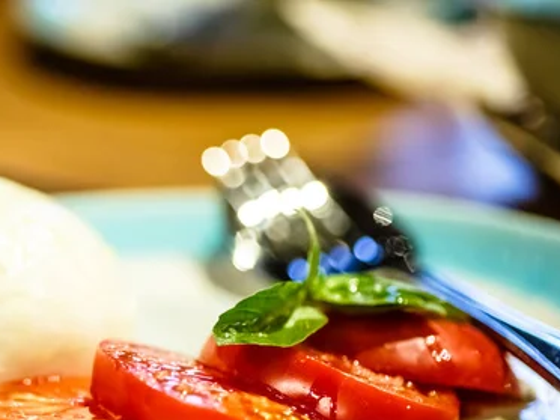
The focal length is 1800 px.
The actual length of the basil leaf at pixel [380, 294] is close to 3.7cm.
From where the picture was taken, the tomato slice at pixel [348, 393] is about 41.9cm away.
